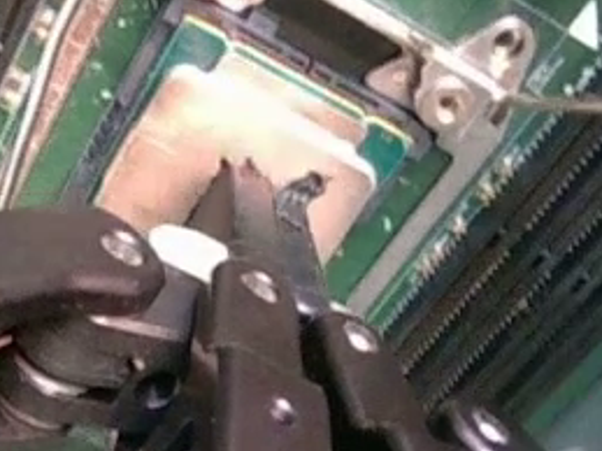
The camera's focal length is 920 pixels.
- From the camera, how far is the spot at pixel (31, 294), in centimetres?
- That's 9.2 cm.
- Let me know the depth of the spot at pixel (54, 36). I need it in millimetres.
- Maybe 152 mm.
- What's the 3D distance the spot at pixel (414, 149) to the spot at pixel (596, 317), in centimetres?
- Straight line: 5.4 cm.
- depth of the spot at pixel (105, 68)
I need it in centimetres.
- Its depth is about 15.6 cm.
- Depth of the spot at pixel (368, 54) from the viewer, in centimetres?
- It's 15.9 cm away.
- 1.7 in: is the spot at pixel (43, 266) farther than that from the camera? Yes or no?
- Yes.
